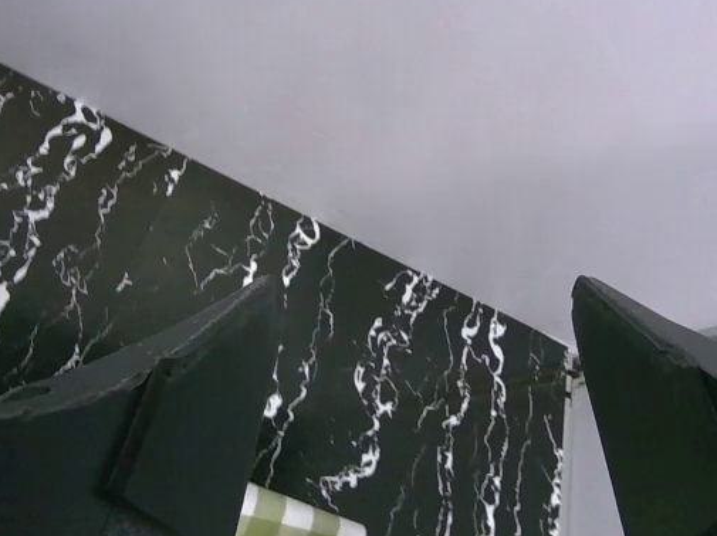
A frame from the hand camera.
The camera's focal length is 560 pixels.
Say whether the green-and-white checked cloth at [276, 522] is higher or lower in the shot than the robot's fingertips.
Lower
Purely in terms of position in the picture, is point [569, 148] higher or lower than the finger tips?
Higher
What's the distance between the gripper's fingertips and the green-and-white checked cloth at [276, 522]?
Around 374 mm
